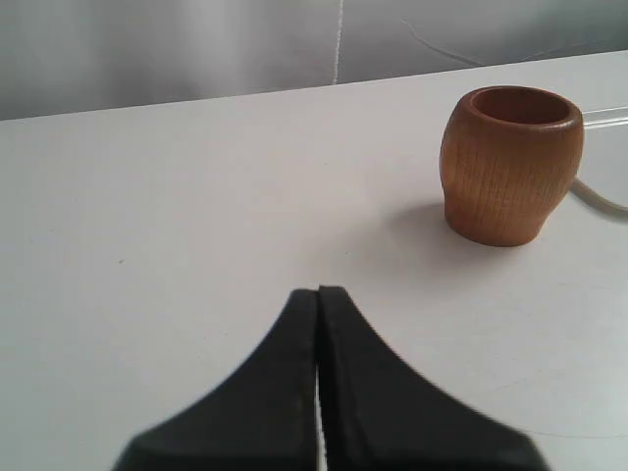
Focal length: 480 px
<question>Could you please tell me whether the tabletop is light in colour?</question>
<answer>Yes, the tabletop is light in colour.</answer>
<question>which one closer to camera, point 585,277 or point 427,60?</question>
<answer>Comparing point 585,277 and point 427,60, the smaller distance from the camera belongs to point 585,277.</answer>
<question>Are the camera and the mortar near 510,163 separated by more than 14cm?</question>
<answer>Yes.</answer>
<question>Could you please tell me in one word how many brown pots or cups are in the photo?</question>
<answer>One</answer>
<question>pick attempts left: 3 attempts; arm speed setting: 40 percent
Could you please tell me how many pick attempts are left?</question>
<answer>There are 3 pick attempts left.</answer>
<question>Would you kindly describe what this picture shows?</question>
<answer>A reddish-brown, rounded cup-like container stands on a pale tabletop, with the dark tip of a gripper reaching in from the bottom edge.</answer>
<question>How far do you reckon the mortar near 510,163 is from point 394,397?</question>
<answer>From the mortar near 510,163 to point 394,397 it is 28cm.</answer>
